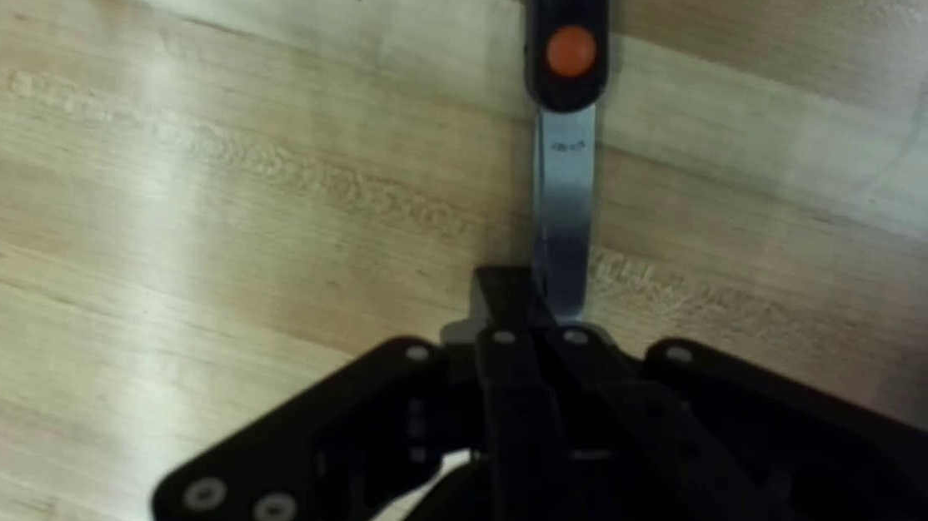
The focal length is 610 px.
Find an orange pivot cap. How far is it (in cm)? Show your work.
Location: (571, 47)
Endpoints: (571, 26), (571, 77)
Size in pixels = 77 - 26 = 51 px
Actual size ≈ 1.2 cm
Depth = focal length × actual size / size in pixels = 610 × 1.2 / 51 = 14.4 cm
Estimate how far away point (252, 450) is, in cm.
9.2
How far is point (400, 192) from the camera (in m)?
0.169
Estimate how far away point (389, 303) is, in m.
0.177
